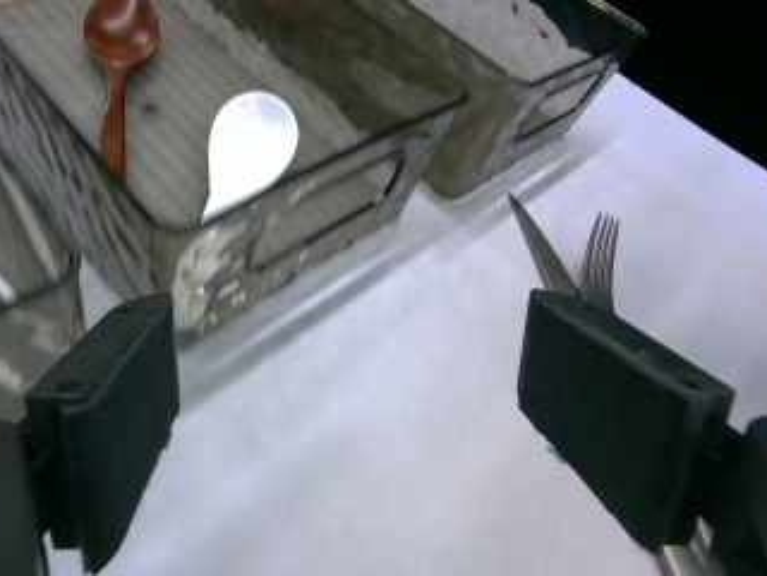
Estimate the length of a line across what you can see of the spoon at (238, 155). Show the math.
Physical span ≈ 3.9 cm
Opposite edges: (210, 153), (289, 160)
Span in pixels = √((289 − 210)² + (160 − 153)²) = 79 px
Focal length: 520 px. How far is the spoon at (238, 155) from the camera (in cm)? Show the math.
Depth = focal length × physical span ÷ span in pixels = 520 × 3.9 ÷ 79 = 25.7 cm
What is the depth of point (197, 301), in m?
0.185
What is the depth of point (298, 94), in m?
0.309
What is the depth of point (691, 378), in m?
0.068
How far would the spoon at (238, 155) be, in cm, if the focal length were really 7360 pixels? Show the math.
Depth = focal length × physical span ÷ span in pixels = 7360 × 3.9 ÷ 79 = 363.3 cm
